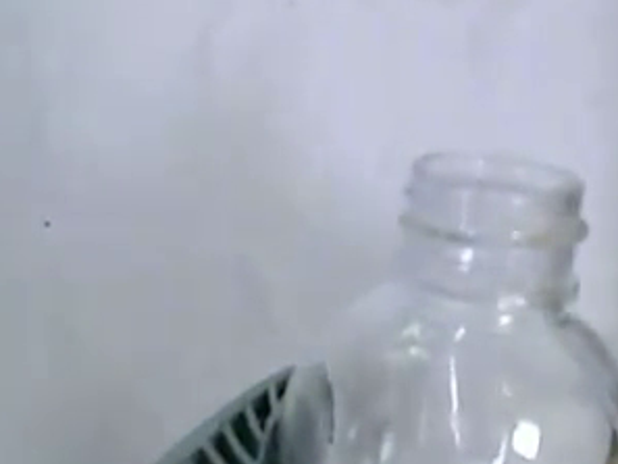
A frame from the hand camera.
<question>Estimate how far point (281, 344) lies from point (7, 450) in the physical scene. A rough figure will do. Don't use digits.</question>
<answer>Two inches.</answer>
<question>How far does point (477, 130) lie from the point of view of this shot? A rough figure will do. Don't use digits.</question>
<answer>Eight inches.</answer>
<question>How much distance separates the camera from point (69, 73)? A rough figure will do. Don't use digits.</question>
<answer>Nine inches.</answer>
